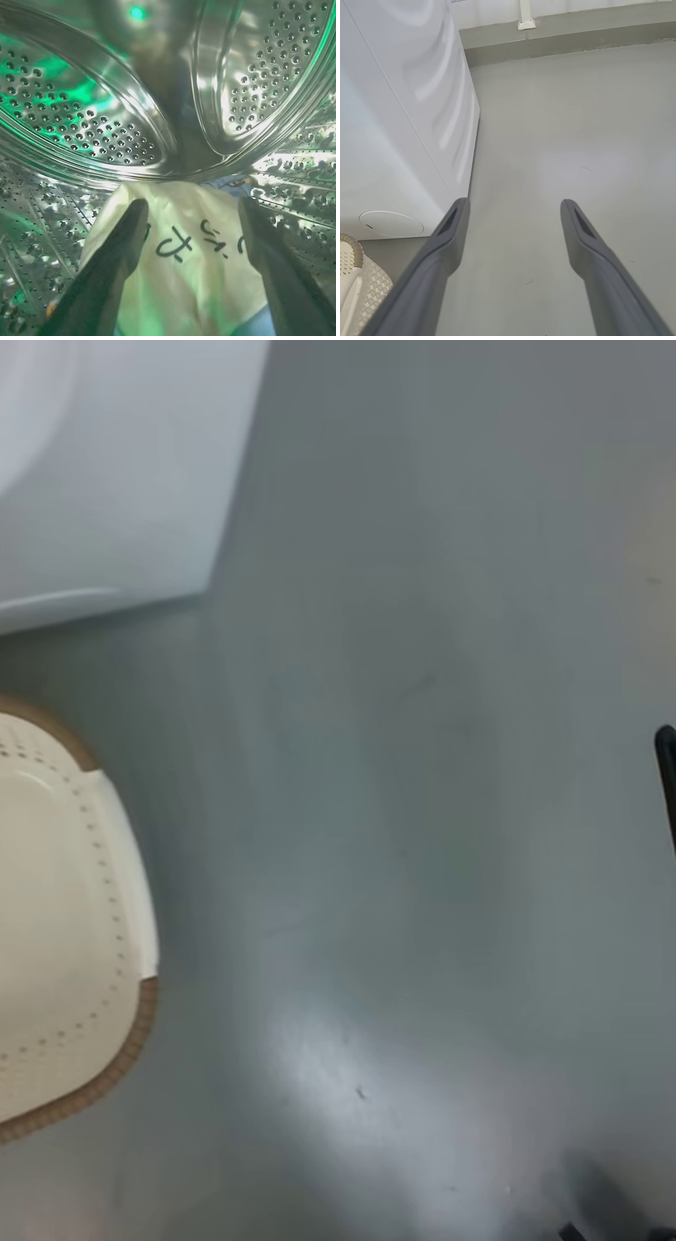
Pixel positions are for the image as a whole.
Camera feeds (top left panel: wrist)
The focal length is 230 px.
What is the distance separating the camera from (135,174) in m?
0.39

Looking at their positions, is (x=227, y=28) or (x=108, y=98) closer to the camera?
(x=227, y=28)

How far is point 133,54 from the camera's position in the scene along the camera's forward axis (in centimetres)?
27.8

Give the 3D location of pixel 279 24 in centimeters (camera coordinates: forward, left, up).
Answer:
(24.9, -13.1, 17.1)

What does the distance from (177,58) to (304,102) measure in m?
0.19

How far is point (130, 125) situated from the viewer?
343 millimetres

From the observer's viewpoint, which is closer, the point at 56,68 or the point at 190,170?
the point at 56,68

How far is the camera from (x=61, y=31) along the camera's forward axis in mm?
260

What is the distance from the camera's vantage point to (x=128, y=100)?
0.32 meters

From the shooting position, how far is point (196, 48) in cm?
26.9

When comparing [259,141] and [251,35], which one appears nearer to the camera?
[251,35]

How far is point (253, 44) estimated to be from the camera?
0.26 m

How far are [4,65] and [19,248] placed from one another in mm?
210

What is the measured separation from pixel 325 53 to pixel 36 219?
0.42 meters

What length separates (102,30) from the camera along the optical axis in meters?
0.26

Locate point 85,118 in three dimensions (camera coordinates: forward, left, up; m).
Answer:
(0.336, 0.115, 0.069)

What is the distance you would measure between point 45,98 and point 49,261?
20.3 centimetres
